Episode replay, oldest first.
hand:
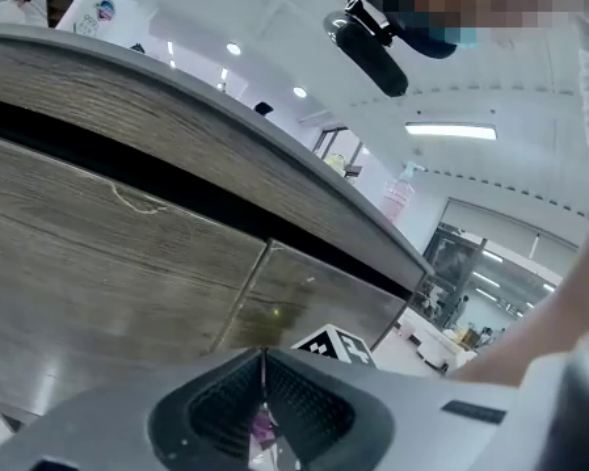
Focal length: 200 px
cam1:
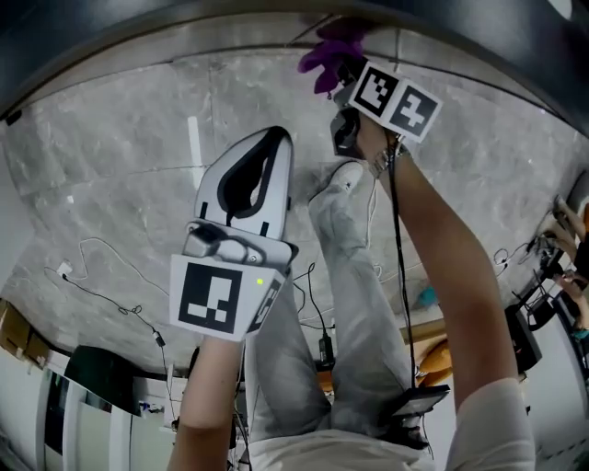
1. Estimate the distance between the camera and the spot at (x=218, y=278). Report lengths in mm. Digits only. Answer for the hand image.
182
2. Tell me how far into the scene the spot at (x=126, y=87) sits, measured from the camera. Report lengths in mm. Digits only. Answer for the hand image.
92
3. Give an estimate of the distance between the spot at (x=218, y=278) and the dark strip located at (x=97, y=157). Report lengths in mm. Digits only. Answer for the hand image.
150
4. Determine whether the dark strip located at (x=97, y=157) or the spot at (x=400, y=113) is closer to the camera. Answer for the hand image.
dark strip located at (x=97, y=157)
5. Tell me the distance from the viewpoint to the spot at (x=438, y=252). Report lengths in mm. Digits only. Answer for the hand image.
3425
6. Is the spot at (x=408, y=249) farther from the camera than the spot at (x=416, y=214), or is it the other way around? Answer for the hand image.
spot at (x=416, y=214)
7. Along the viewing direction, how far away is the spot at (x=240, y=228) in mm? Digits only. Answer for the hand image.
179
